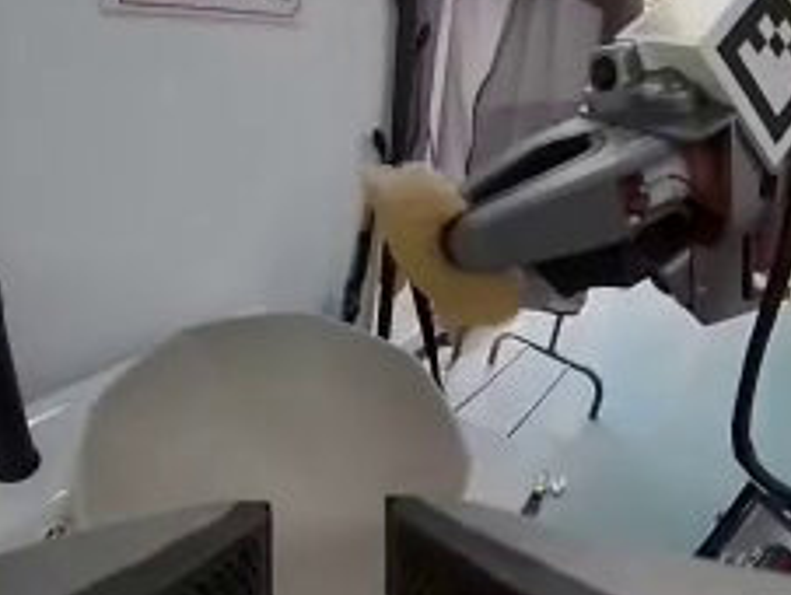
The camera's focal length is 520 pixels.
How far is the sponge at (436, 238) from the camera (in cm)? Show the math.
Physical size ≈ 8.4 cm
Opposite edges: (390, 168), (492, 322)
Size in the image = sqrt((492 - 390)^2 + (322 - 168)^2) = 185 px
Depth = focal length * physical size / size in the image = 520 * 8.4 / 185 = 23.6 cm
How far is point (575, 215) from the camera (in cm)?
19.7
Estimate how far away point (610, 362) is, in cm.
189.8
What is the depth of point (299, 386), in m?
0.520
